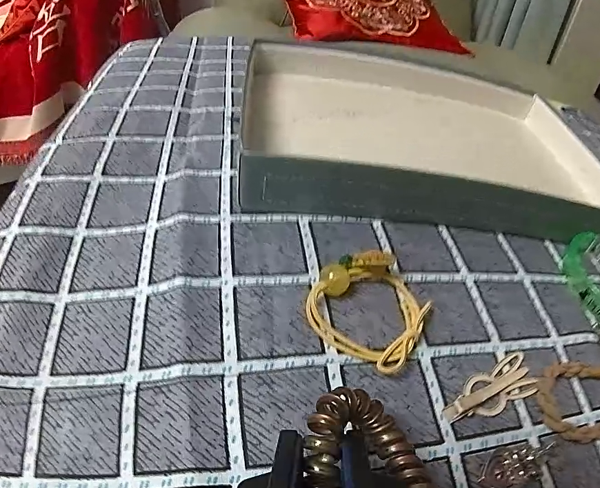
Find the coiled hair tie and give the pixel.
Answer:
(374, 415)

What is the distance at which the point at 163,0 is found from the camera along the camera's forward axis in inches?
44.40

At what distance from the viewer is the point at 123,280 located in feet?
0.59

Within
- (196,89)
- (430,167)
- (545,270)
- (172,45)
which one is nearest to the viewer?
(545,270)

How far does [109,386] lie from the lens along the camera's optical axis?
14.0cm

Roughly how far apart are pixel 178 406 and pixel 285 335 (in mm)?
50

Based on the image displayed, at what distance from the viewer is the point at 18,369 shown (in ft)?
0.46

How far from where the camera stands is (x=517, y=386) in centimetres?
15.8

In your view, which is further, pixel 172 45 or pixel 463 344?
pixel 172 45

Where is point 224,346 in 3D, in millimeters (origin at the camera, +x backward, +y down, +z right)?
(-158, 39, -29)

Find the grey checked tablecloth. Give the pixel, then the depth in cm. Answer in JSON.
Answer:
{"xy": [78, 346], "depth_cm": 15.2}

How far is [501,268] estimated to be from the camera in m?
0.21

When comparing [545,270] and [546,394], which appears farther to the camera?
[545,270]

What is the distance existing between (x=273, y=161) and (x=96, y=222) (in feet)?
0.31

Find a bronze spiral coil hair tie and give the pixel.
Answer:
(396, 455)

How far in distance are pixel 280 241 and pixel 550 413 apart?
0.15m

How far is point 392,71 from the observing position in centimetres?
37.0

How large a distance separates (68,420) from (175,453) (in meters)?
0.04

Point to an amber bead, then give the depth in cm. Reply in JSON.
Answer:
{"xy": [367, 311], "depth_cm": 18.0}

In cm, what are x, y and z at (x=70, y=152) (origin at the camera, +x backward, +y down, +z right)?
(-24.2, -6.5, -14.6)

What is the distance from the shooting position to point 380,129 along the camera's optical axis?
0.995ft
